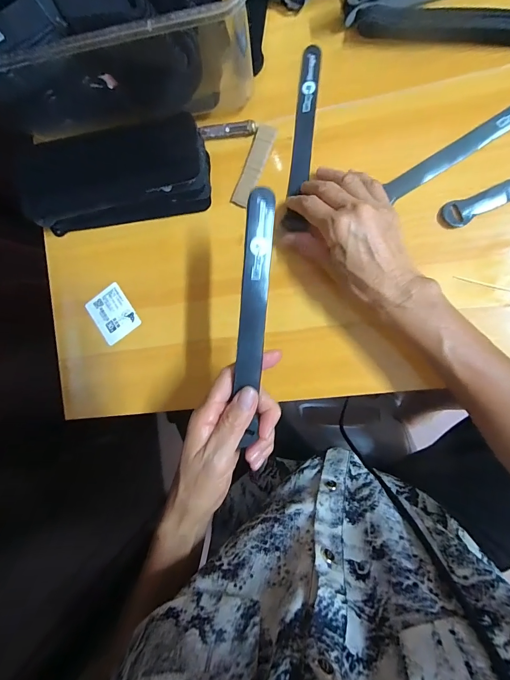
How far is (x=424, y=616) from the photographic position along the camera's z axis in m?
0.22

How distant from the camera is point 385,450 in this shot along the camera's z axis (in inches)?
22.11

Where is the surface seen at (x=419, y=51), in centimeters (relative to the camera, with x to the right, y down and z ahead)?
(16.6, -29.2, 33.7)

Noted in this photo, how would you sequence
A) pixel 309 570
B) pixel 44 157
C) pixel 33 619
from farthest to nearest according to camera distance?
pixel 33 619 → pixel 44 157 → pixel 309 570

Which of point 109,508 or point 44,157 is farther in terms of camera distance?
point 109,508

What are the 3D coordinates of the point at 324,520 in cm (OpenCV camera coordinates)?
(6.0, 15.7, 30.7)

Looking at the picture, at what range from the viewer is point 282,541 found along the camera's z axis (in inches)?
11.51

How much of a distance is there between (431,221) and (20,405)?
58.2 cm

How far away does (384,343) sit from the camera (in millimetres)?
358

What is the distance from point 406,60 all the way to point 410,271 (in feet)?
0.76

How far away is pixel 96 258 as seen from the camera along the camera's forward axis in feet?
1.35

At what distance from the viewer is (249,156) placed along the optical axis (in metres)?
0.37

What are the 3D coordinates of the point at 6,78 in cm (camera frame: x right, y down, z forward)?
(-22.6, -23.8, 30.3)

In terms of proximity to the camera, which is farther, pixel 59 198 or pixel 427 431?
pixel 427 431

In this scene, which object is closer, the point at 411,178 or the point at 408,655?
the point at 408,655

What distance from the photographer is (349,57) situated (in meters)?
0.34

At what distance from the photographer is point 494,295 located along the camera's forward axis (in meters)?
0.34

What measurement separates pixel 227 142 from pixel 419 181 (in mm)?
206

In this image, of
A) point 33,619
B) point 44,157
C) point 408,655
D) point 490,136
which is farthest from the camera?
point 33,619

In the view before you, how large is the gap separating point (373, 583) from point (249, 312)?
21.7cm

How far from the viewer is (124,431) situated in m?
0.69

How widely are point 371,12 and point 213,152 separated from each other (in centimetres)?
19.7
